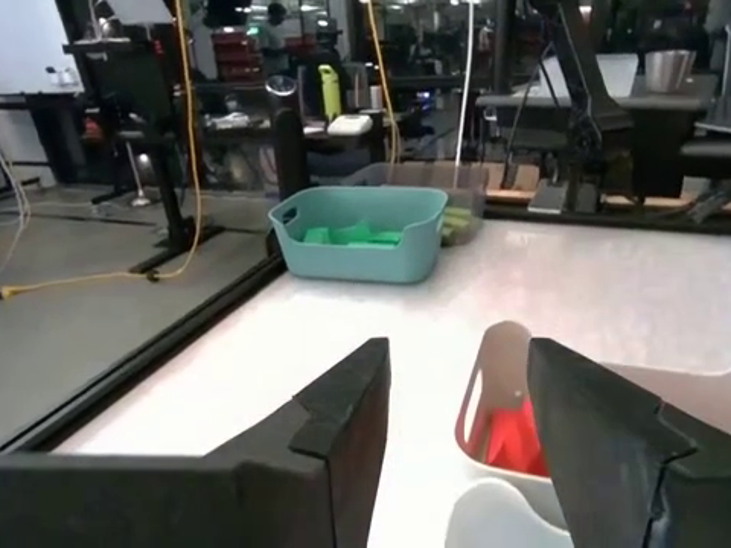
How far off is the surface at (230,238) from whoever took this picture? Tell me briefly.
3.82 meters, roughly.
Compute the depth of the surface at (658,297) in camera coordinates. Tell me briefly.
0.52 meters, roughly.
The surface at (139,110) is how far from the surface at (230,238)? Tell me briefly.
~1.35 meters
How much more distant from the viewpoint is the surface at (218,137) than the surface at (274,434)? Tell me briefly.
By about 2.75 meters.
